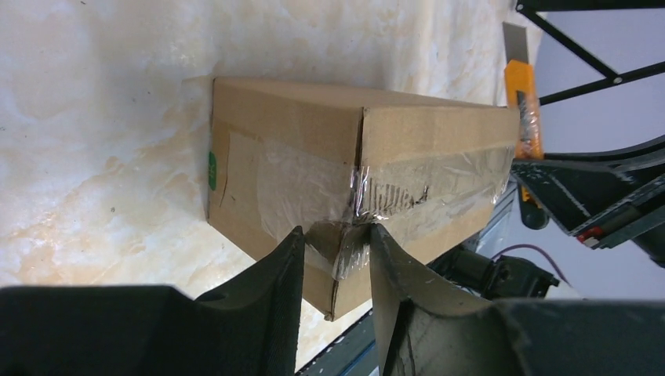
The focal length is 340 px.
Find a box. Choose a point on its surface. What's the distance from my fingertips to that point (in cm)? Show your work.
Where the fingertips would meet: pixel (338, 232), depth ≈ 14.9 cm
Box: pixel (338, 158), depth ≈ 13.3 cm
Forward = object depth - fingertip depth = 13.3 - 14.9 = -1.6 cm
Right of the fingertips ≈ 0.0 cm
Down from the fingertips ≈ -3.1 cm
Distance = sqrt(forward^2 + right^2 + down^2) = sqrt((-1.6)^2 + 0.0^2 + (-3.1)^2) = 3.5 cm
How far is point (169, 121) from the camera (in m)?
0.188
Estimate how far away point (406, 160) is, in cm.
15.0
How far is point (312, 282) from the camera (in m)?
0.152
